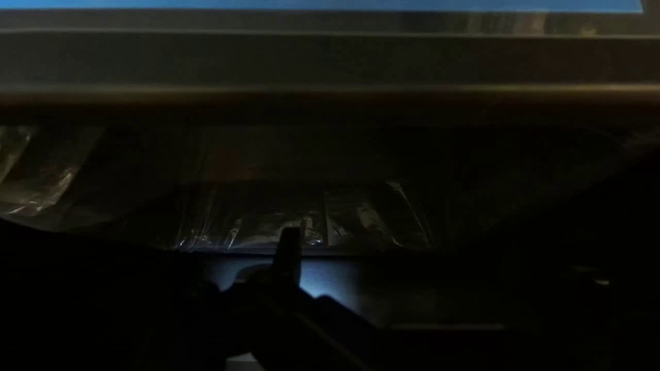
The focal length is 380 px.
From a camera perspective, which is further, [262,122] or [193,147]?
[193,147]

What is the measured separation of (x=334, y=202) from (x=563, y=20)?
36.6cm

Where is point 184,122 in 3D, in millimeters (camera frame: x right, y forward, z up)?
(-43, 110, 19)

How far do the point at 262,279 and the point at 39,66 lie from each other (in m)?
0.084

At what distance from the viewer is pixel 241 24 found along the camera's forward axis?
103 mm

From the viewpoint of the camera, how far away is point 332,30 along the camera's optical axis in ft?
0.335

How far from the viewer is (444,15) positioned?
103mm

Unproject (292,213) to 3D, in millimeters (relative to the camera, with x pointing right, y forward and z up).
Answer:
(-47, 466, -32)

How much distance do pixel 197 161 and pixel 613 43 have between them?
1.432ft

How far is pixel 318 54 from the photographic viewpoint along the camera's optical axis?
3.95 inches

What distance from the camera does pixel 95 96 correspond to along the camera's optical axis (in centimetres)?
10.1

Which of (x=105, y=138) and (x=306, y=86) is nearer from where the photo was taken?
(x=306, y=86)

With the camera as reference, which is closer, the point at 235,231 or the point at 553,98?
the point at 553,98

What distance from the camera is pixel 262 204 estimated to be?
18.52 inches

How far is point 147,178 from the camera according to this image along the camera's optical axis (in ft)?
1.231

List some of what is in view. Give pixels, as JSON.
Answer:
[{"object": "plastic liner", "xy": [371, 216]}]

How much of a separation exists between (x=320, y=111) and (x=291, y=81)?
0.039ft

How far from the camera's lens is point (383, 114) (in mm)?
107
